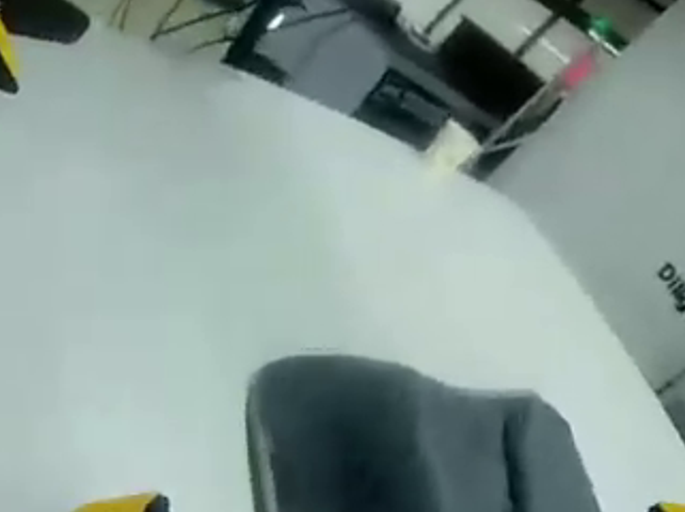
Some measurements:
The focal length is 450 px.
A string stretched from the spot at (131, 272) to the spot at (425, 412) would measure 19.1 cm.
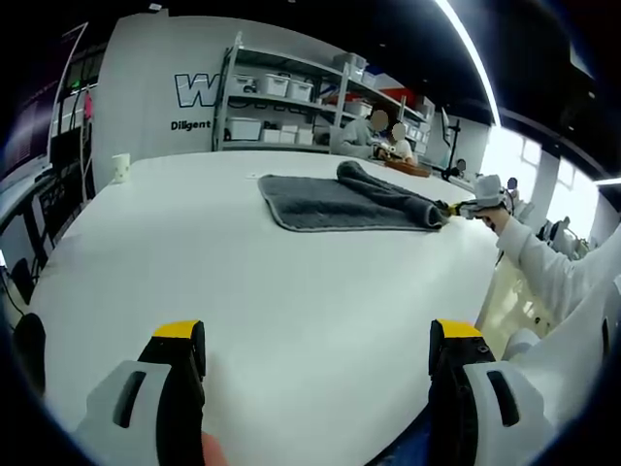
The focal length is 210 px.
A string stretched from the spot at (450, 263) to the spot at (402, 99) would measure 402.0 cm.
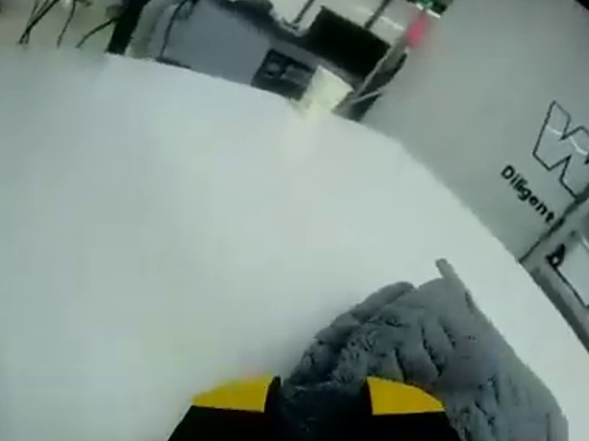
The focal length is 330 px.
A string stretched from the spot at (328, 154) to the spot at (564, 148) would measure 226.9 cm.
